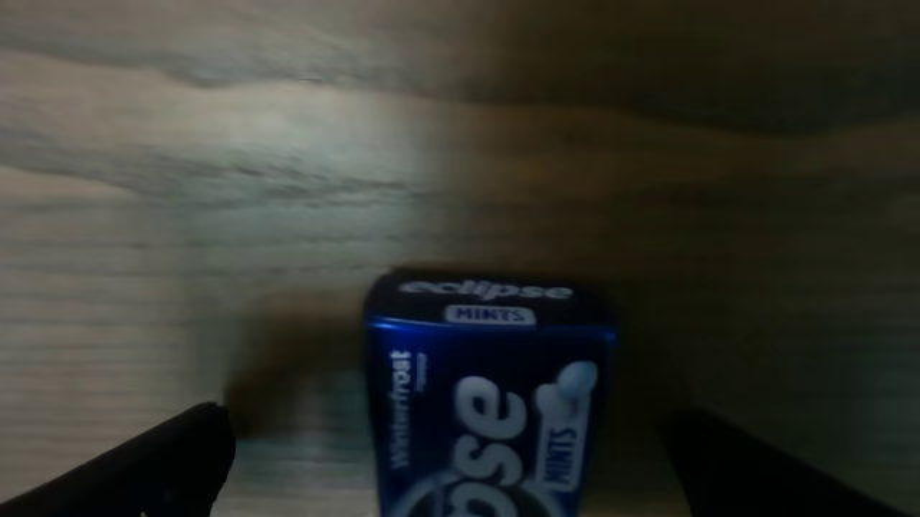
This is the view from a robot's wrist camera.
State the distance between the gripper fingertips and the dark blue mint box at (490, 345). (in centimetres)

3.3 cm

